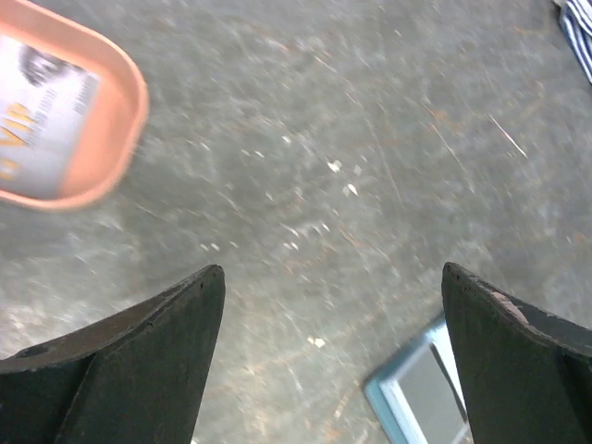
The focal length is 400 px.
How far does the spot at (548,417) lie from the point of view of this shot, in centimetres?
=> 7.0 centimetres.
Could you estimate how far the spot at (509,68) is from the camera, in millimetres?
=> 435 millimetres.
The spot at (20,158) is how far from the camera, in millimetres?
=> 244 millimetres.
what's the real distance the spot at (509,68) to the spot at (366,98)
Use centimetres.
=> 21.0 centimetres.
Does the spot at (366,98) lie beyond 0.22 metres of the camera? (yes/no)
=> Yes.
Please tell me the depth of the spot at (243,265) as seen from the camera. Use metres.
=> 0.297 metres.
